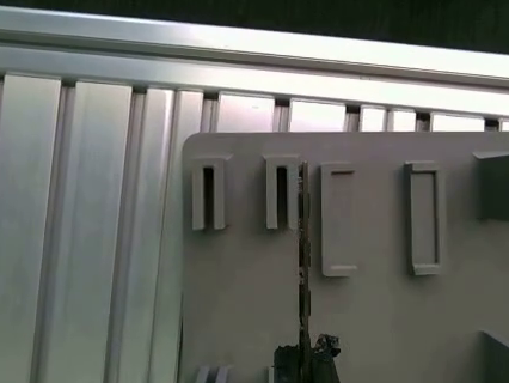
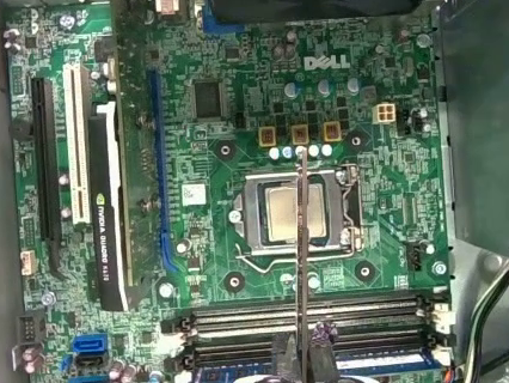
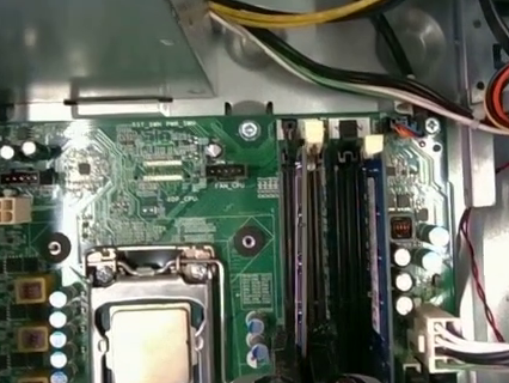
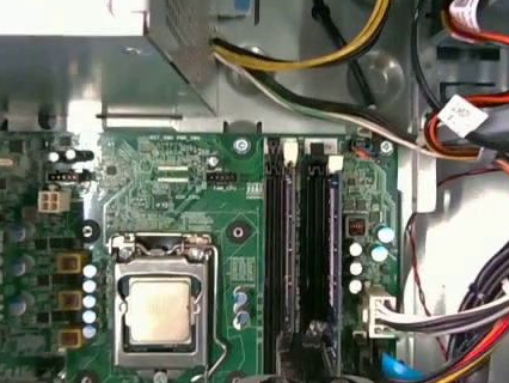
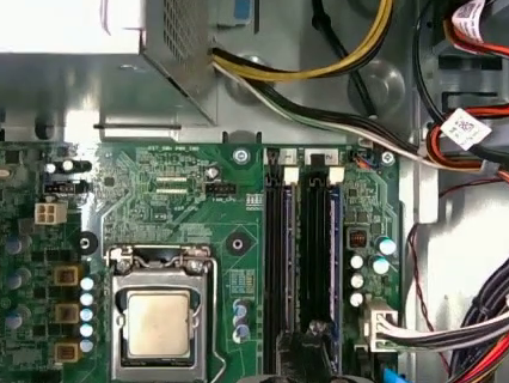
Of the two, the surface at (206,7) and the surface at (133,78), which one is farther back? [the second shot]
surface at (206,7)
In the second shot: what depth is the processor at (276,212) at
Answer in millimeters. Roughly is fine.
268
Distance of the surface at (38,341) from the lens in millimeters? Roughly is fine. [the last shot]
240
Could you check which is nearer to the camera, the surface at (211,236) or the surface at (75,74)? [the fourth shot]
surface at (75,74)
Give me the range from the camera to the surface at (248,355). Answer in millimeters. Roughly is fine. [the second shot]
270
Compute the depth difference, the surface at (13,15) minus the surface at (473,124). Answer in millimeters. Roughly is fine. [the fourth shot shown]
-67
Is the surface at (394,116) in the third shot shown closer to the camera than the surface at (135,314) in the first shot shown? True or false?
true
